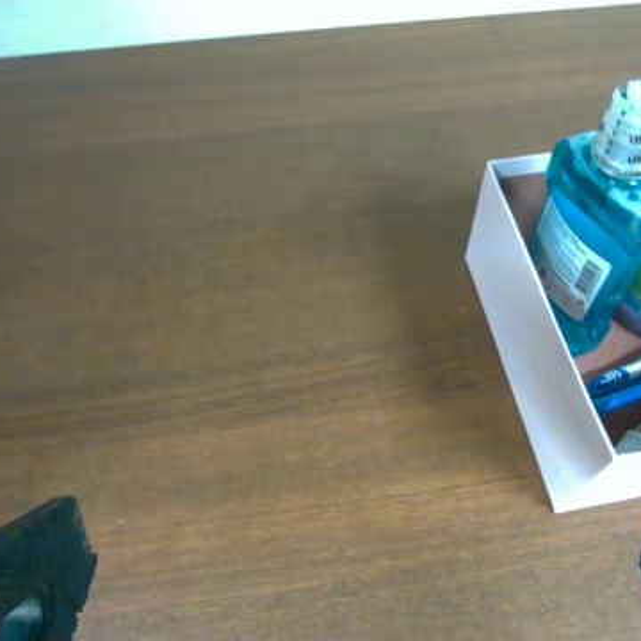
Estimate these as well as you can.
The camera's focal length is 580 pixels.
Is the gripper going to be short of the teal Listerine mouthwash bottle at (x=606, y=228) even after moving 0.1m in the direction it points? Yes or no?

Yes

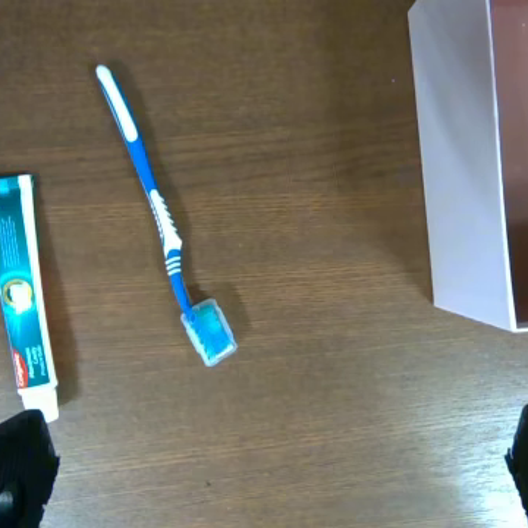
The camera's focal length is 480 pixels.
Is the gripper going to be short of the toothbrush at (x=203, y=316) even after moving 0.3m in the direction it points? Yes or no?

No

